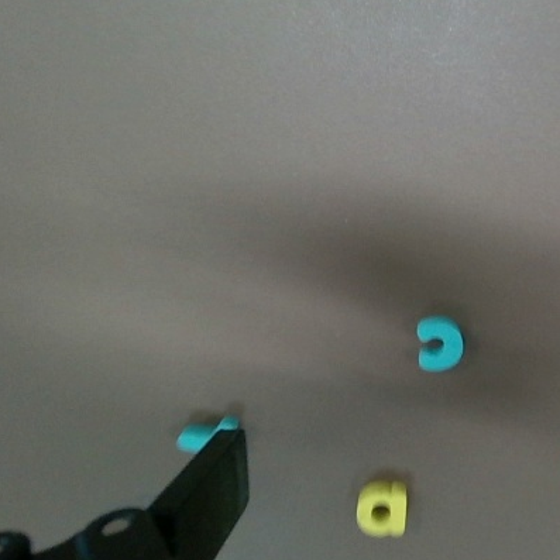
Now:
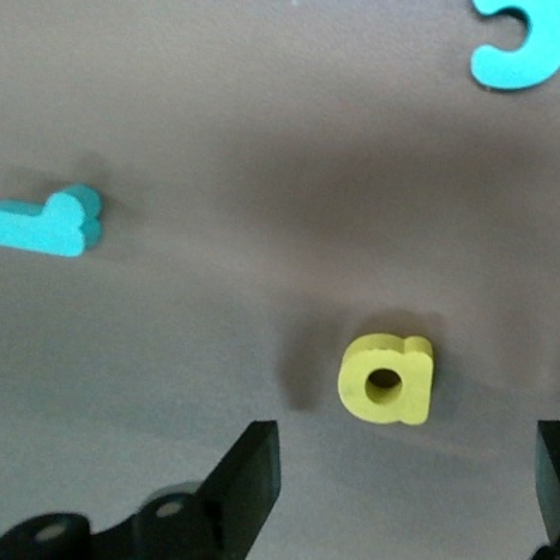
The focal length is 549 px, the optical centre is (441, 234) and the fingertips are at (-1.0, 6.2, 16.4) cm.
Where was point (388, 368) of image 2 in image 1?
[383, 503]
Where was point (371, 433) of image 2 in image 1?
[374, 544]
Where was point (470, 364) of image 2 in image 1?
[429, 496]
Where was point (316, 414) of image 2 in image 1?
[343, 532]
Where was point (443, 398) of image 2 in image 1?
[413, 518]
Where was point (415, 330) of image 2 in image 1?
[397, 477]
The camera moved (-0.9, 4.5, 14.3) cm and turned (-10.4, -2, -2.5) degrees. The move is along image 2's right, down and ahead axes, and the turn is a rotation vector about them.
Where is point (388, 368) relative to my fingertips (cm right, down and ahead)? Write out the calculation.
In image 1: (383, 503)
Lens distortion: small, but the parallax is too slight for a reliable depth
Depth by eye: about 14.6 cm
Right of the camera = (x - centre x) * depth / focal length = (388 - 441) * 14.6 / 549 = -1.4 cm
Down from the camera = (y - centre y) * depth / focal length = (368 - 234) * 14.6 / 549 = 3.6 cm
Offset = (right, down, depth) - fingertips = (-1.4, 3.6, 14.6) - (-1.0, 6.2, 16.4) = (-0.4, -2.6, -1.8) cm
Is that point where the fingertips would close? no
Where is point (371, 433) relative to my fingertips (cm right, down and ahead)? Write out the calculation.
In image 1: (374, 544)
Lens distortion: small
With the camera's turn undone = (374, 544) rotated by (10.4, 2, 2.5) degrees = (388, 420)
Parallax in x = 388 - 371 = 17 px
Pixels from centre = 388 - 441 = -53 px
Depth = (focal length * move right - pixels from centre * move ahead) / parallax = (549 * (-0.9) - (-53) * 14.3) / 17 = (-494.1 - (-757.9)) / 17 = 263.8 / 17 = 15.5 cm
Right of the camera = (x - centre x) * depth / focal length = (371 - 441) * 15.5 / 549 = -2.0 cm
Down from the camera = (y - centre y) * depth / focal length = (433 - 234) * 15.5 / 549 = 5.6 cm
Offset = (right, down, depth) - fingertips = (-2.0, 5.6, 15.5) - (-1.0, 6.2, 16.4) = (-1.0, -0.6, -0.9) cm
Is that point where the fingertips would close? yes
